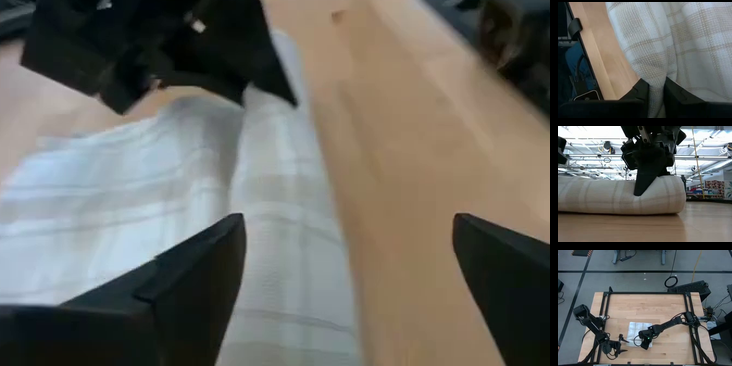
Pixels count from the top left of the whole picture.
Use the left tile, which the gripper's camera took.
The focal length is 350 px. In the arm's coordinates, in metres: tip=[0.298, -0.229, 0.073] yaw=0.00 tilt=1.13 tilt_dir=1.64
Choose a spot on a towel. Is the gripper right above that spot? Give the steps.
Towel: at (163, 192)
Going straight down, the gripper lands at: (364, 336)
Offset right in the image ≈ -0.127 m
Offset up in the image ≈ 0.094 m
Image right, in the arm's axes = (cos(yaw), sin(yaw)) = (cos(0.00), sin(0.00)) = (1.000, 0.000)
Image up, in the arm's axes = (-sin(yaw), cos(yaw)) = (0.000, 1.000)
Move = offset right · image right + offset up · image up = -0.127 · (1.000, 0.000) + 0.094 · (0.000, 1.000) = (-0.127, 0.094) m
Goal = tip + move = (0.298, -0.229) + (-0.127, 0.094) = (0.171, -0.135) m
Distance to move = √((-0.127)² + 0.094²) = 0.158 m
Lined up (within 0.02 m)? 0.158 ≥ 0.02, so no
